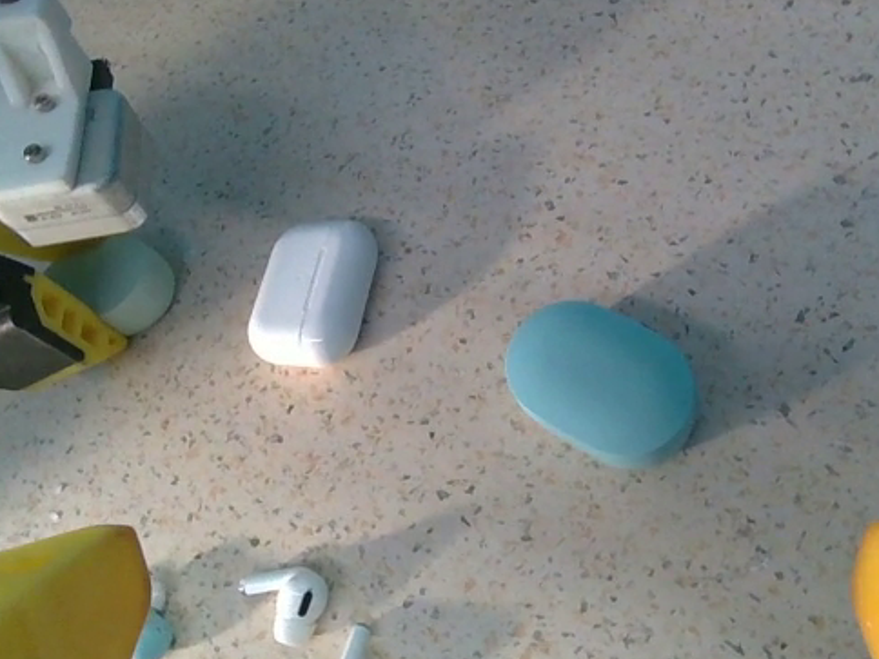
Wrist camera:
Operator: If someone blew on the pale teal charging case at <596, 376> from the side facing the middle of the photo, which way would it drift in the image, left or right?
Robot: right
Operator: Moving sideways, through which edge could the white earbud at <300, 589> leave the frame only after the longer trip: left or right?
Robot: right
